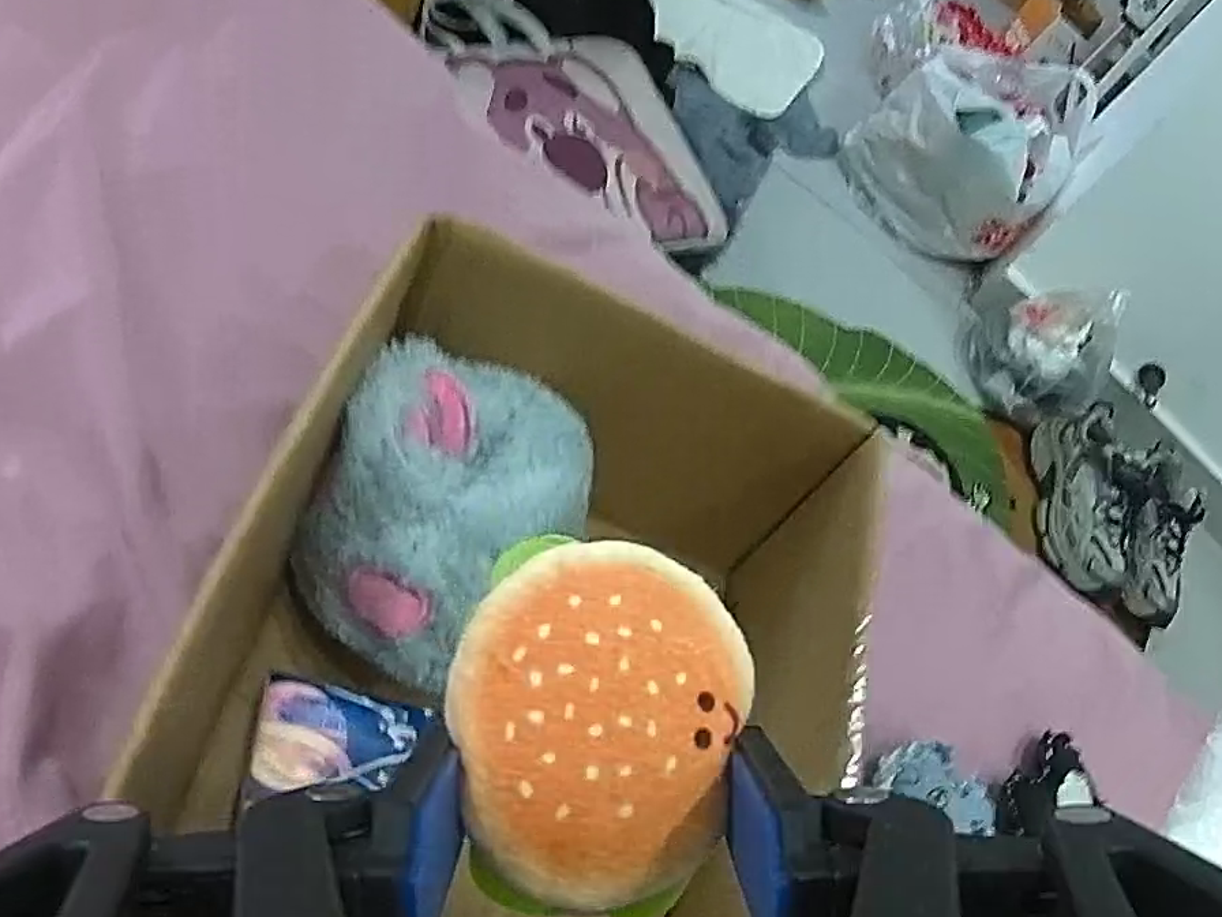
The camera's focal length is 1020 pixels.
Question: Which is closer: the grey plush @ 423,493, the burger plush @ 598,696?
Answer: the burger plush

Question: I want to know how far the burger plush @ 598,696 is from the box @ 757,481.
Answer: 7.6 in

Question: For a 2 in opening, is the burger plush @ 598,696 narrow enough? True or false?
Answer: true

